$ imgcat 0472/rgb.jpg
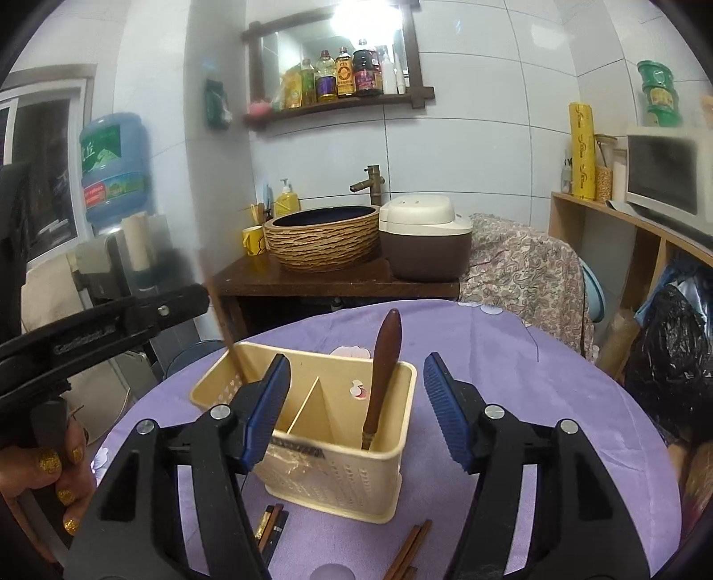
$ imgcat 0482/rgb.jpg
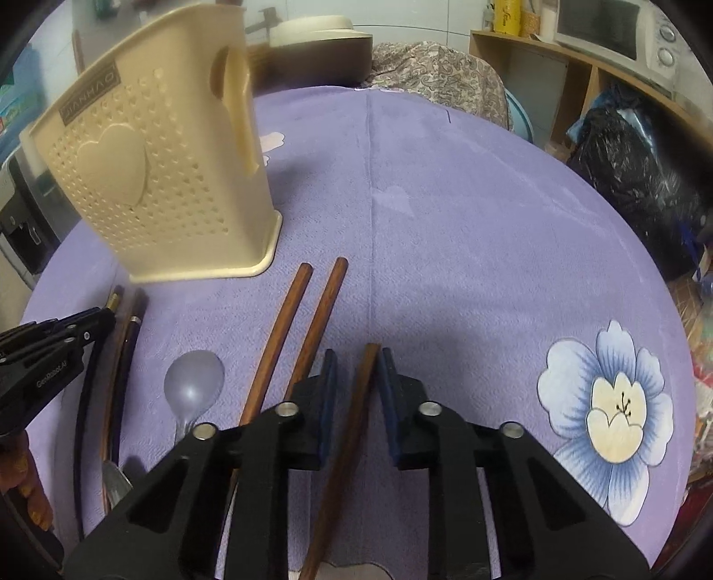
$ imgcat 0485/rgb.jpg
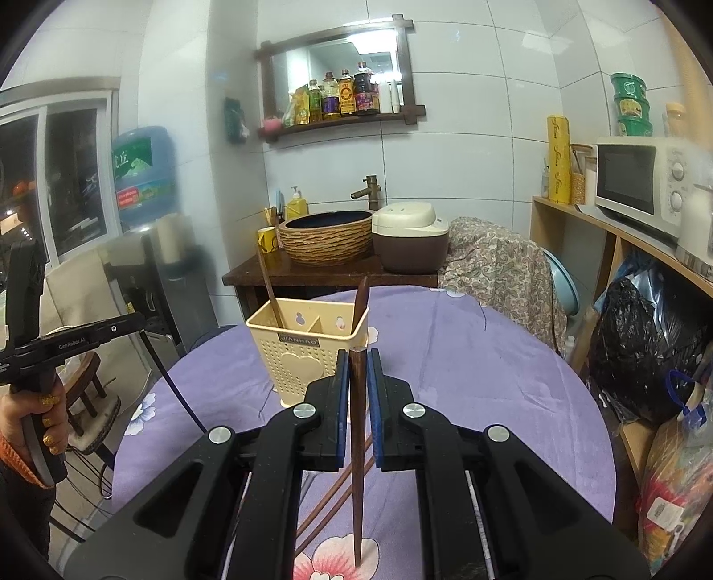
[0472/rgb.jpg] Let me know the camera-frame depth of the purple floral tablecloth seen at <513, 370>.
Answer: About 0.33 m.
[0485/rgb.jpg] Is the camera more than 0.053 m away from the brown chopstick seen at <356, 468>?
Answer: Yes.
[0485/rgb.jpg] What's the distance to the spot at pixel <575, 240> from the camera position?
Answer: About 0.93 m.
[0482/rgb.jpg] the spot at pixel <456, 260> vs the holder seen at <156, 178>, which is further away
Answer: The spot at pixel <456, 260> is more distant.
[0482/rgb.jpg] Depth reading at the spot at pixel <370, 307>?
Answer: Around 0.15 m.
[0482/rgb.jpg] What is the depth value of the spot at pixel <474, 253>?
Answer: That's 0.17 m.
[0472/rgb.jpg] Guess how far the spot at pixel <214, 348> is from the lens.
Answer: About 0.90 m.
